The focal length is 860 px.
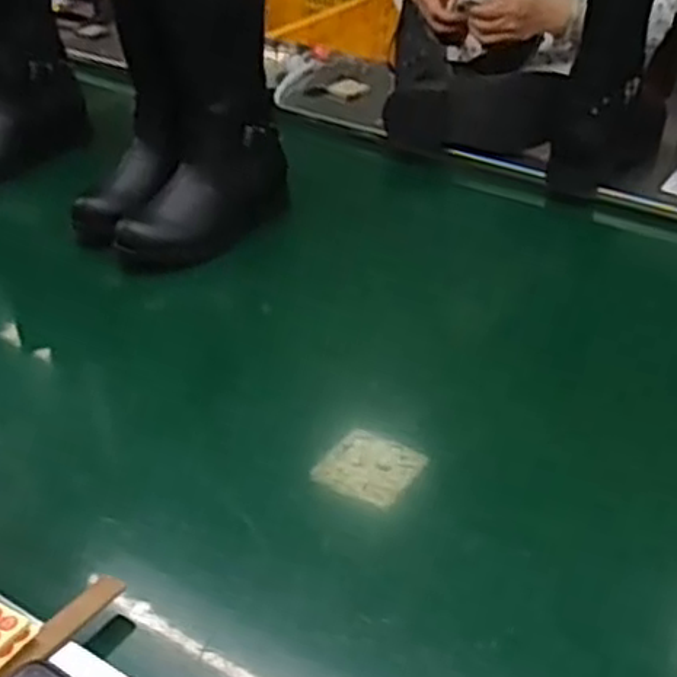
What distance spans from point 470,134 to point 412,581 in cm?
72.7

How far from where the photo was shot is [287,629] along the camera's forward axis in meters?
0.580

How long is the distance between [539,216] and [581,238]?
6.4cm

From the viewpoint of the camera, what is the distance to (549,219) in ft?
3.906

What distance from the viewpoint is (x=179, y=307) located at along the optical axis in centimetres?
103.9

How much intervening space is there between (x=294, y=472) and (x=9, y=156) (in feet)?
2.449

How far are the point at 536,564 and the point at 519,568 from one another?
1.5 cm

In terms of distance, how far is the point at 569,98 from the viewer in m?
1.071

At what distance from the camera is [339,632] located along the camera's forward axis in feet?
1.900

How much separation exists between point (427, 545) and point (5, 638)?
309 millimetres

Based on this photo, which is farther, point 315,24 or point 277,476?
point 315,24

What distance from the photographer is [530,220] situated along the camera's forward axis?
1198mm

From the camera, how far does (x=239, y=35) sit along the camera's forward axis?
3.310 feet

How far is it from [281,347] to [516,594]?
465 mm

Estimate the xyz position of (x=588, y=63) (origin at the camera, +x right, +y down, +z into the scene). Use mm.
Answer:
(288, -300, 1053)

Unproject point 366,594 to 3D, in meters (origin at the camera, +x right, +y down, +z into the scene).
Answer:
(0.021, 0.190, 0.607)

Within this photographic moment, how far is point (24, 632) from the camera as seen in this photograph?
21.11 inches

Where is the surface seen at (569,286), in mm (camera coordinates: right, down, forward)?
(313, -61, 1176)

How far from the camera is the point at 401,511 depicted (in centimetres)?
68.3
